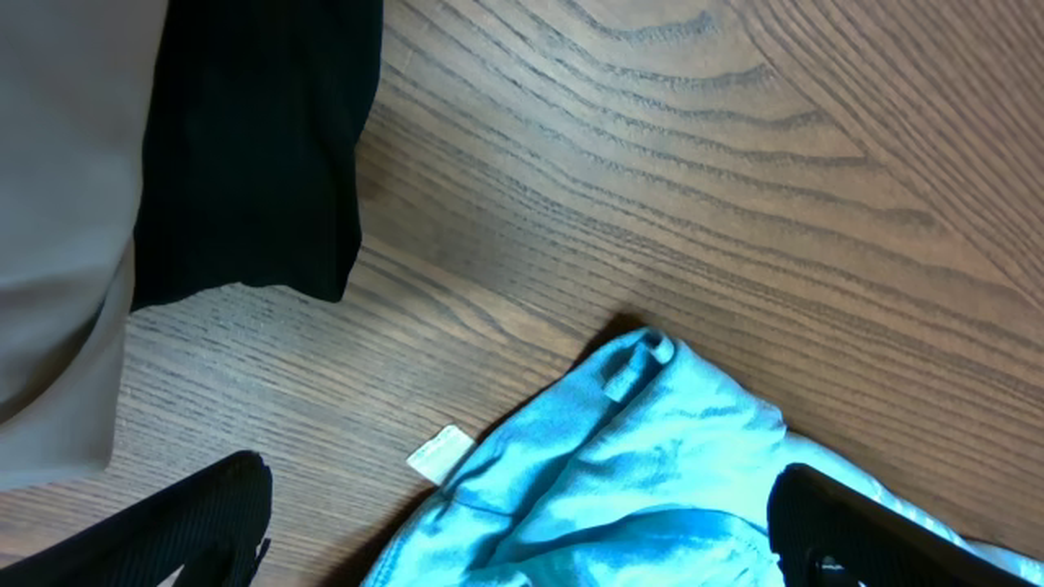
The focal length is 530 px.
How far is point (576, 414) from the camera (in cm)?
21.9
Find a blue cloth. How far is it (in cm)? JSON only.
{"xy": [607, 494], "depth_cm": 21.6}
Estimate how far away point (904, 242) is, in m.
0.24
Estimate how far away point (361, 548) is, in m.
0.24
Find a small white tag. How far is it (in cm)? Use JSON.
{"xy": [444, 450], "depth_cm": 22.5}
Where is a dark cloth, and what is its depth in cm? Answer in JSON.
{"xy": [266, 62], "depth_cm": 10.2}
